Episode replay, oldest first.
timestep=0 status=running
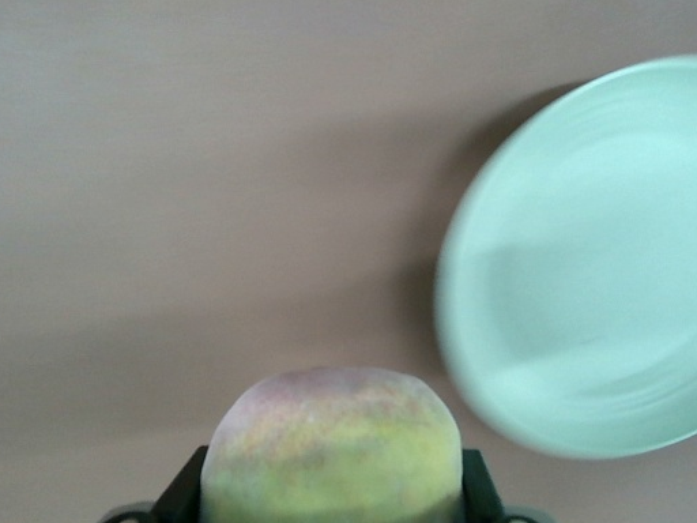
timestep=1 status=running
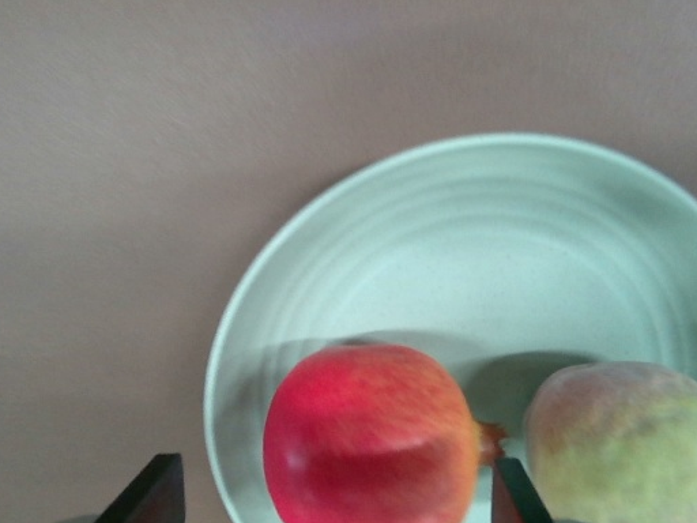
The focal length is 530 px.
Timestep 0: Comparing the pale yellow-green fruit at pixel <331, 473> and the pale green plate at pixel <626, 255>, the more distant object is the pale green plate.
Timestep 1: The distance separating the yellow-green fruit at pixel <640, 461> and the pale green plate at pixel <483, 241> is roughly 4 inches.
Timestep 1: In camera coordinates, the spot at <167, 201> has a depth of 9 inches.
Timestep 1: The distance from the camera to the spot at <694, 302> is 8 inches.
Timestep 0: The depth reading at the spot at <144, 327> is 12 inches.
